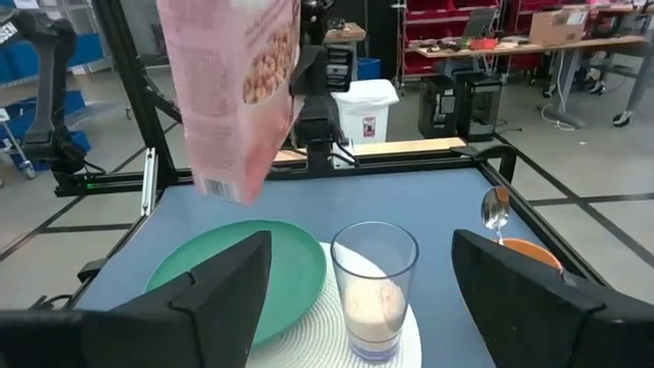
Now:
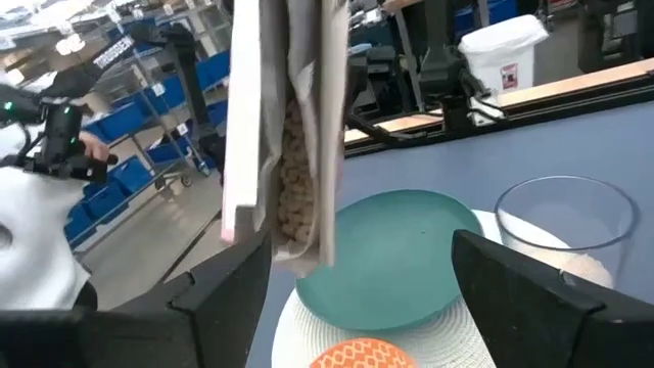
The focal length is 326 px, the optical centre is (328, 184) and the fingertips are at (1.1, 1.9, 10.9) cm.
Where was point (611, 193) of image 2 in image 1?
[407, 236]
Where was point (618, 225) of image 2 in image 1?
[408, 258]
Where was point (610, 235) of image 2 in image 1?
[404, 265]
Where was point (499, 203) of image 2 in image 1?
[336, 237]
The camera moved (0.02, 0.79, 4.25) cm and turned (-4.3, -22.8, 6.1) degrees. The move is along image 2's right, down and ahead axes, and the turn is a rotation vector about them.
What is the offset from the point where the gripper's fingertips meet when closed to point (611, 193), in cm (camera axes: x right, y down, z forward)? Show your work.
In image 1: (407, 236)
Lens distortion: small, but the point shifts too little to triangulate reliably
Depth by eye: about 23.1 cm
Right of the camera: about 20.4 cm
Down from the camera: about 0.7 cm
Offset = (right, down, depth) - fingertips = (20.4, 0.7, 23.1) - (1.1, 1.9, 10.9) = (19.3, -1.2, 12.2) cm
Is that point where the fingertips would close? no
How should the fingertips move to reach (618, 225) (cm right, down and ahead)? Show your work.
In image 1: (408, 258)
Lens distortion: too large to triangulate
Depth by eye: about 22.1 cm
Right of the camera: about 20.0 cm
Down from the camera: about 2.8 cm
Offset = (right, down, depth) - fingertips = (20.0, 2.8, 22.1) - (1.1, 1.9, 10.9) = (18.9, 0.9, 11.2) cm
Is that point where the fingertips would close? no
